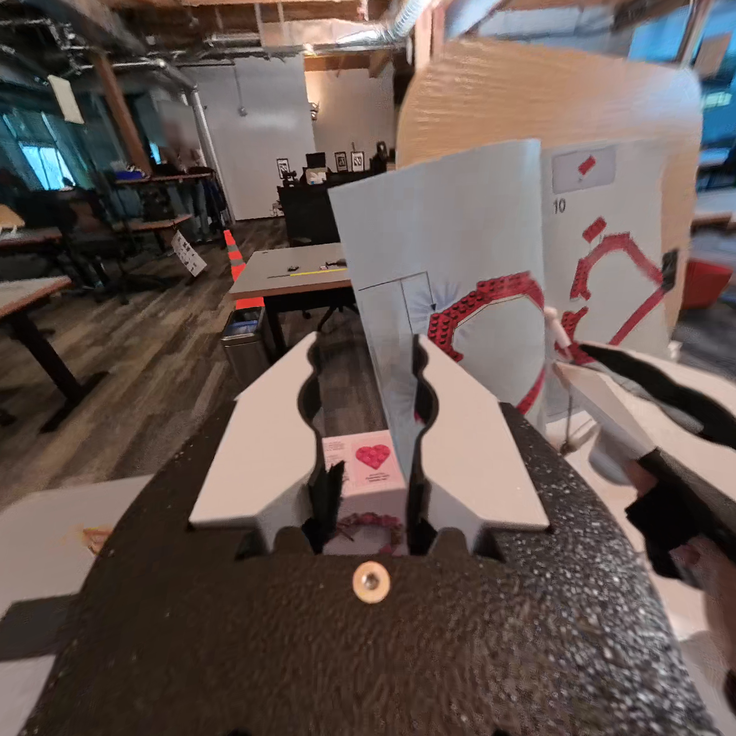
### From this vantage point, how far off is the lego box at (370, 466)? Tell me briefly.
Approximately 9.3 inches.

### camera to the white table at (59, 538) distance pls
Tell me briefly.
Maybe 13.7 inches.

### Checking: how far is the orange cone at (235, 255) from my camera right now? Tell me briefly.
Roughly 104.2 inches.

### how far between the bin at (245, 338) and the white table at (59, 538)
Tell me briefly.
Roughly 55.4 inches in a straight line.

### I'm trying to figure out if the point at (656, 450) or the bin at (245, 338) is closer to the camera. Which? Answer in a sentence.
The point at (656, 450) is closer to the camera.

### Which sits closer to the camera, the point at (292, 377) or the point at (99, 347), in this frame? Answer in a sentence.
It looks like the point at (292, 377) is nearer.

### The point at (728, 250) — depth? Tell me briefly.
133.5 inches.

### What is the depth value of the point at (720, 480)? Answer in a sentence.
That's 5.2 inches.

